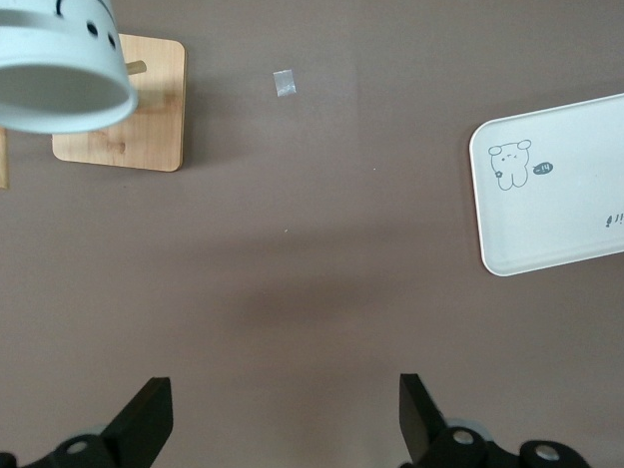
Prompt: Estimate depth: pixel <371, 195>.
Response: About 52.9cm

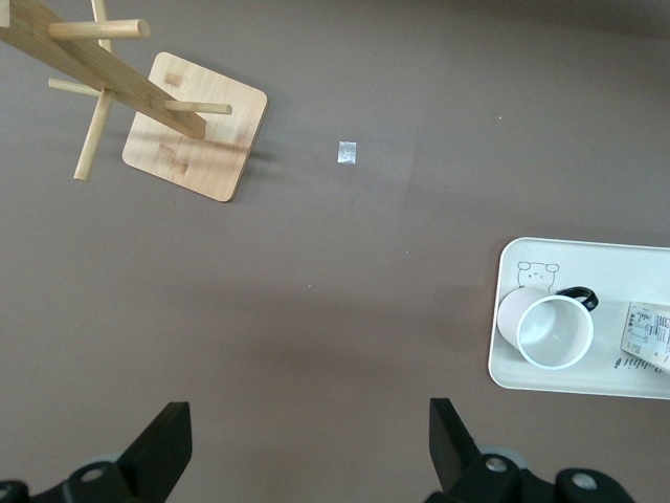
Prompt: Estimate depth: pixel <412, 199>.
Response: About 56.6cm

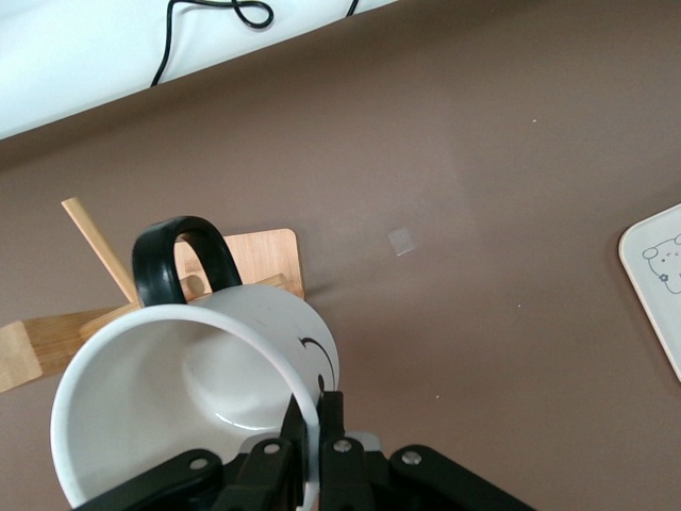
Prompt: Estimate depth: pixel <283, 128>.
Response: About 50.9cm

